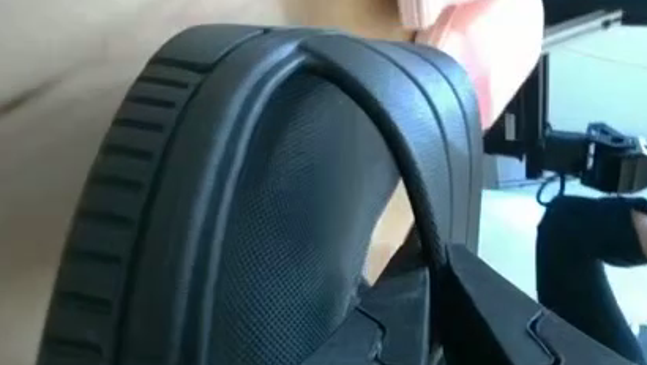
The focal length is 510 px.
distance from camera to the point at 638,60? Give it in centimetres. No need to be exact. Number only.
238

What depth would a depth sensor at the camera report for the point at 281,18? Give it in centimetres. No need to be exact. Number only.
21

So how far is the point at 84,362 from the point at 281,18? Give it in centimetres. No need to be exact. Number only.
16

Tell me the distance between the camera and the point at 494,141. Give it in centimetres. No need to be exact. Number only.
72

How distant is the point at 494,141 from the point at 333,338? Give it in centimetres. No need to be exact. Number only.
71

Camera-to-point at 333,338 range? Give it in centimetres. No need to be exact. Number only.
6

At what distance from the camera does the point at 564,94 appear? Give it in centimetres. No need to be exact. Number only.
259

